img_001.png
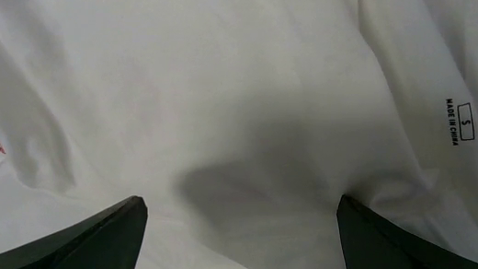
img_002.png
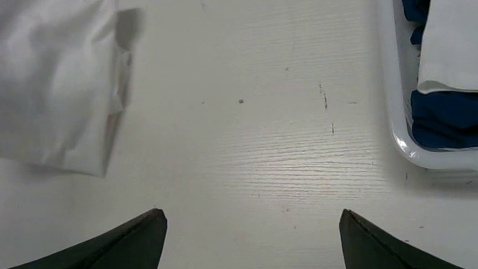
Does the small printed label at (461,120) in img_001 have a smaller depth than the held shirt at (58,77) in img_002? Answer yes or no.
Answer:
Yes.
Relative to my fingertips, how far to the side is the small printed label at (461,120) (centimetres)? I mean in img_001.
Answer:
Right by 7.0 cm.
